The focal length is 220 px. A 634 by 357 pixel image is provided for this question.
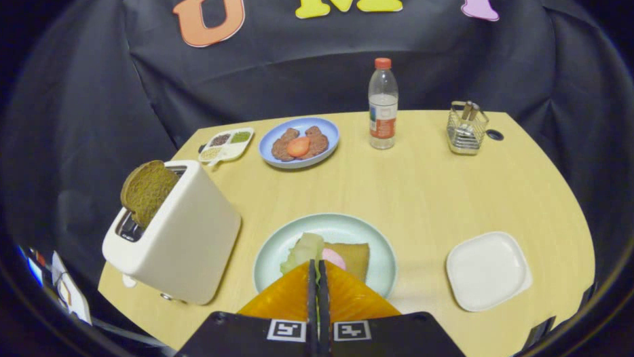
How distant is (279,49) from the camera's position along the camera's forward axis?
0.623 meters

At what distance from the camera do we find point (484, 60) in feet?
1.642

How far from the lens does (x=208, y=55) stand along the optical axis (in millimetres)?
623

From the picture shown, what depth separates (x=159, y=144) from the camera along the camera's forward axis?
804 mm

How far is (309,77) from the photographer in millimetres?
697

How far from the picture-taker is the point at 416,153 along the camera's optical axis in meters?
0.475

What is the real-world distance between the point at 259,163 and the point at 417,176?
37.5 cm

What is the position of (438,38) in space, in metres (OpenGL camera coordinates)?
(0.410, 0.542, -0.499)

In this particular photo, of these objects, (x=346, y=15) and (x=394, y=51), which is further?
(x=394, y=51)

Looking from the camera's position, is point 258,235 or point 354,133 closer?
point 258,235

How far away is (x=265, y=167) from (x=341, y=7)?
0.639 metres

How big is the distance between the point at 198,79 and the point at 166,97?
20.4cm

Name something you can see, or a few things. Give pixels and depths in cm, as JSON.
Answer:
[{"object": "toaster", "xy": [181, 238], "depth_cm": 23.7}, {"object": "bread slice", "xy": [146, 191], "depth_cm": 22.9}, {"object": "wooden table", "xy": [425, 191], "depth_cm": 38.7}, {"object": "round plate", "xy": [358, 238], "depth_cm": 32.1}]

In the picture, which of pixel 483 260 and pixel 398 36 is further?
pixel 398 36

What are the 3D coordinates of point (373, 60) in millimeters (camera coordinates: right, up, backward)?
(190, 457, -621)

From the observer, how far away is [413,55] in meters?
0.577

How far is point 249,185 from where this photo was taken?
482 mm

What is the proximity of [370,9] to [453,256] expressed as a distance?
79.5 cm
